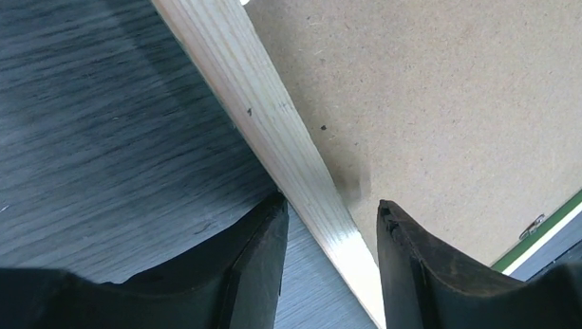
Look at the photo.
range the surface at (195, 151) to the surface at (211, 127):
0.9 centimetres
distance from the surface at (161, 98) to the surface at (336, 63):
5.2 centimetres
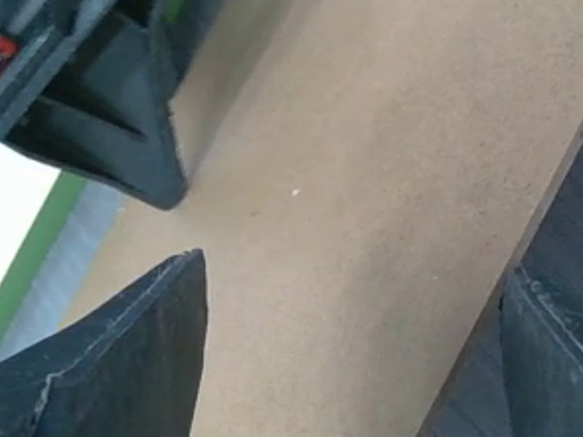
range the surface at (48, 208) to the surface at (141, 133):
13.5 centimetres
distance from the surface at (56, 267) to the surface at (99, 428):
36.7 centimetres
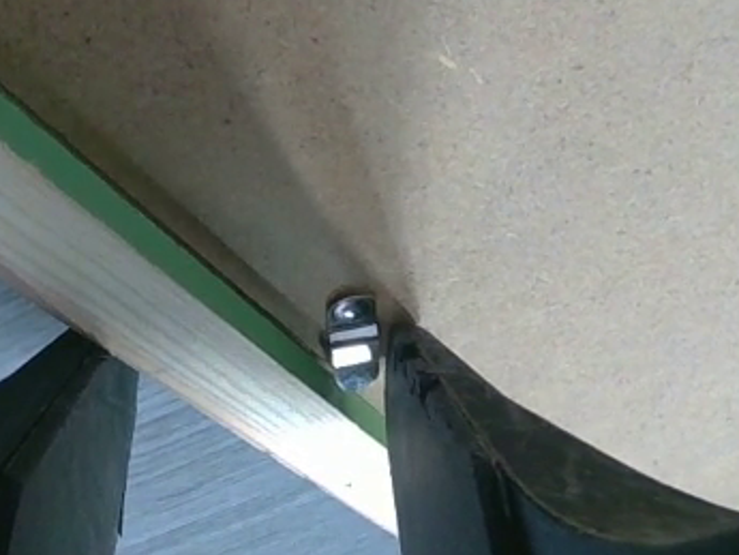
range the surface at (118, 69) to the surface at (125, 9):
0.8 centimetres
distance from the surface at (615, 331) to the surface at (414, 403):
6.6 centimetres
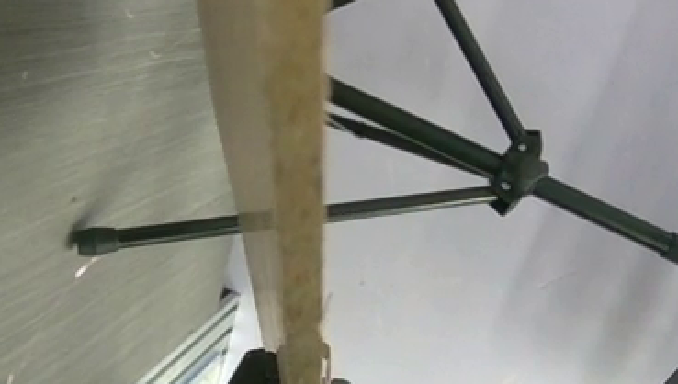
range the surface at (563, 35) to the surface at (10, 364):
53.9 centimetres
distance from the surface at (103, 278) to the surface at (120, 116):
12.2 centimetres
